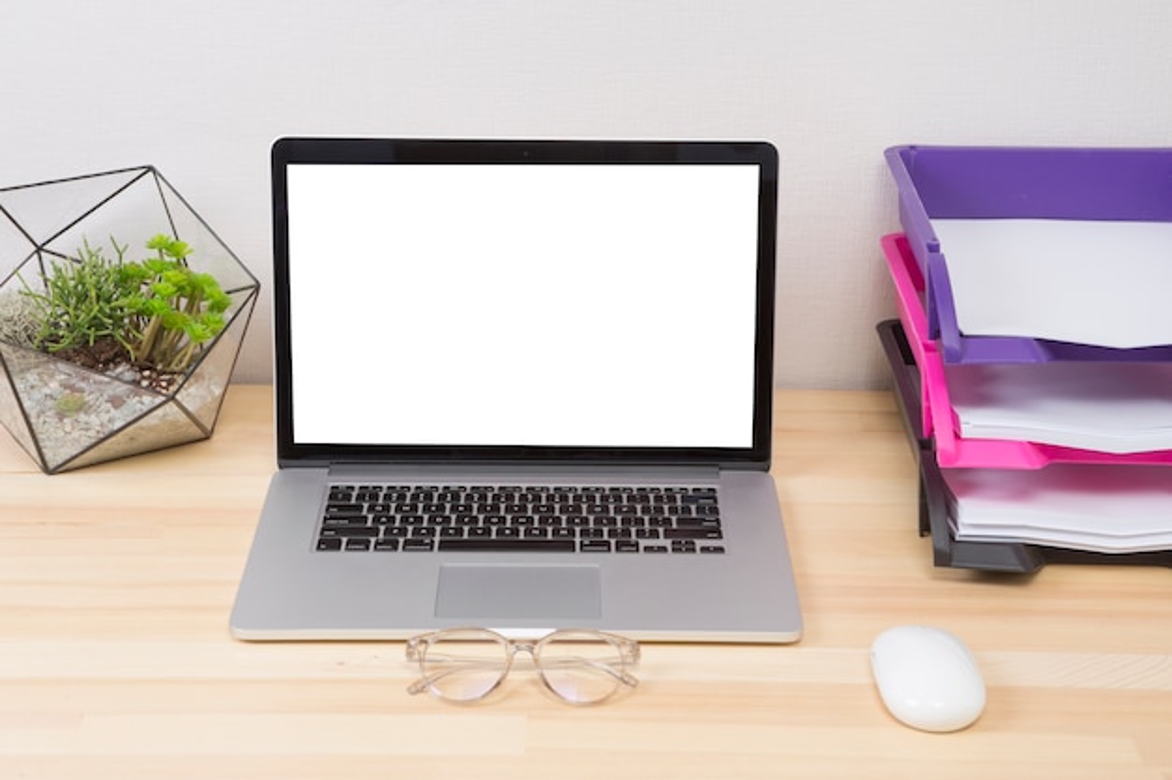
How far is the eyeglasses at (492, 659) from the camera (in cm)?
87.4
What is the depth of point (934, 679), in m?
0.823
